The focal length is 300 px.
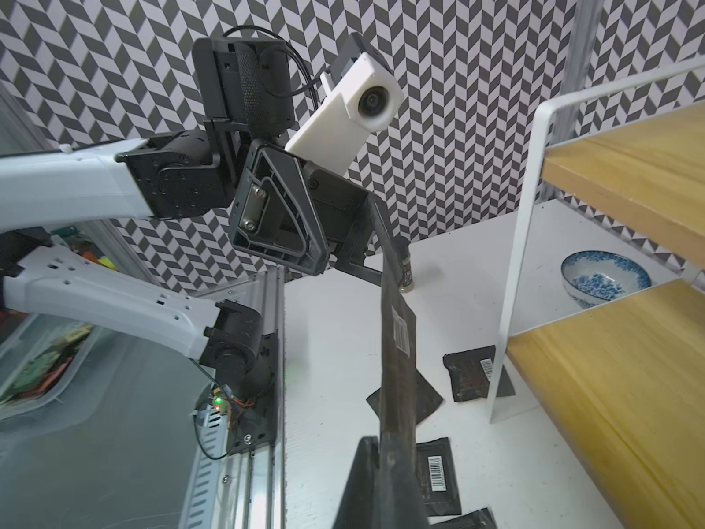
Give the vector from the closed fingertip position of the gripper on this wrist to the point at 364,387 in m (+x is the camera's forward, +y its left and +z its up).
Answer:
(0.359, -0.012, -0.125)

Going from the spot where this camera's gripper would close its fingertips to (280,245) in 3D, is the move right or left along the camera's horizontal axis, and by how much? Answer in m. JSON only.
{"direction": "left", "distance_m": 0.054}

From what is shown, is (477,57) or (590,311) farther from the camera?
(477,57)

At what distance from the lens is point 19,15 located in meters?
0.437

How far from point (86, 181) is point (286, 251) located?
23.1 centimetres

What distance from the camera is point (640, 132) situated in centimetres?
16.6

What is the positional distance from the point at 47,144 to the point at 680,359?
0.876 metres

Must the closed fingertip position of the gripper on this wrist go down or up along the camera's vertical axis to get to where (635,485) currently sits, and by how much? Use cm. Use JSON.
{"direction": "down", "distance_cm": 7.6}

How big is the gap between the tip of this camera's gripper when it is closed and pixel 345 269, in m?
0.143

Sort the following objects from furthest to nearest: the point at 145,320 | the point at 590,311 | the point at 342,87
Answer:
the point at 145,320 > the point at 590,311 > the point at 342,87

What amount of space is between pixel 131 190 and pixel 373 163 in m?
0.451

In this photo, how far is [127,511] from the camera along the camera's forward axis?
388mm

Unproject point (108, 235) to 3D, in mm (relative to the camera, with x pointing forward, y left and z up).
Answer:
(607, 488, 52)

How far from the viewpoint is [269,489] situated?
0.373m

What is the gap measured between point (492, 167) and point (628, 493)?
0.634 m

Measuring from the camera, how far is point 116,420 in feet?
1.619

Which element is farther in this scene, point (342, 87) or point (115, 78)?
point (115, 78)

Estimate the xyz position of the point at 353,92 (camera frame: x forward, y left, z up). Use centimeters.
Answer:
(17.8, -0.1, 9.4)

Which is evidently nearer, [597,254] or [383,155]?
[597,254]

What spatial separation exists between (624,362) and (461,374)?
219 mm

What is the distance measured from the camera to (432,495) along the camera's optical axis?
33.0cm

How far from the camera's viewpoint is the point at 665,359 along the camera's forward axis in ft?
0.744

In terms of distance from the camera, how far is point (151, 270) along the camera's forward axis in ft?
2.248

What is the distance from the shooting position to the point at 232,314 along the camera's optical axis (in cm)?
43.0

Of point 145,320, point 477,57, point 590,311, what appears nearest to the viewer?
point 590,311

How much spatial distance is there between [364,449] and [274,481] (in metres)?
0.380

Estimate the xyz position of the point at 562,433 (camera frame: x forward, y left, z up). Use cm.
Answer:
(21.5, -15.9, -11.9)
